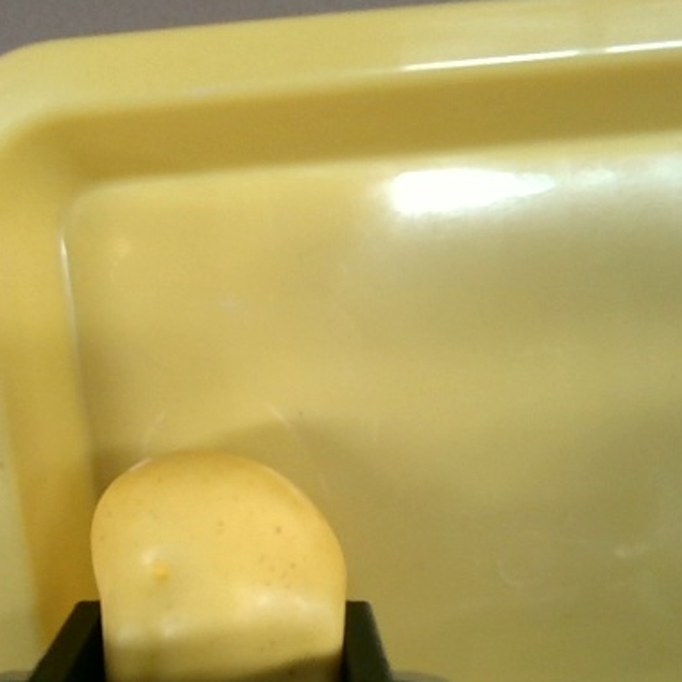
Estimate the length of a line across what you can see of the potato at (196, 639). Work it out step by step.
Real size ≈ 4.9 cm
Edge pixels: (104, 639), (341, 639)
Size in pixels = 341 − 104 = 237 px
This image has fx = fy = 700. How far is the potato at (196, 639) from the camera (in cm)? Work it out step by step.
Distance = focal length × real size ÷ size in pixels = 700 × 4.9 ÷ 237 = 14.5 cm
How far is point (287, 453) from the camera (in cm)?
18.4
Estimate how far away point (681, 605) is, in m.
0.192
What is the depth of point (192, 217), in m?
0.172
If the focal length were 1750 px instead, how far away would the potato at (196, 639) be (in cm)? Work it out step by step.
Distance = focal length × real size ÷ size in pixels = 1750 × 4.9 ÷ 237 = 36.2 cm
